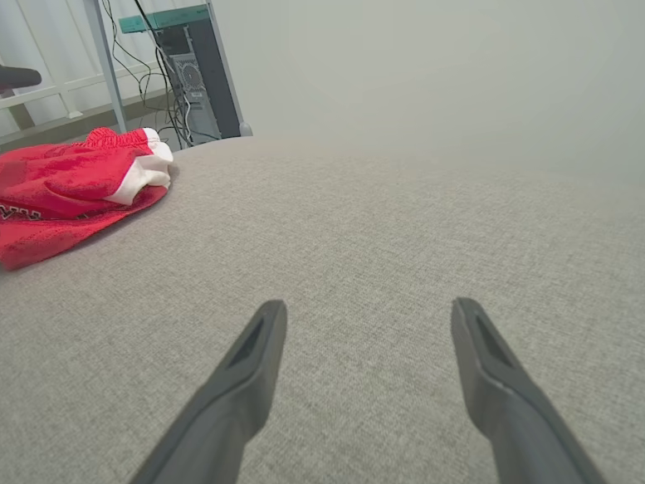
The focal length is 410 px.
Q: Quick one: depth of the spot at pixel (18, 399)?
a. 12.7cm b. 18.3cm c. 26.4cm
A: b.
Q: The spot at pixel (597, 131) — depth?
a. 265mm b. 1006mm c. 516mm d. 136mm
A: c.
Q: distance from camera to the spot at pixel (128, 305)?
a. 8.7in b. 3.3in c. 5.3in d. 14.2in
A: a.
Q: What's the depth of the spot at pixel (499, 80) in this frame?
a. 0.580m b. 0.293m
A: a.
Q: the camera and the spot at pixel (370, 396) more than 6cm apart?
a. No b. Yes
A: b.
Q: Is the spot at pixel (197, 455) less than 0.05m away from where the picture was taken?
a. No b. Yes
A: a.
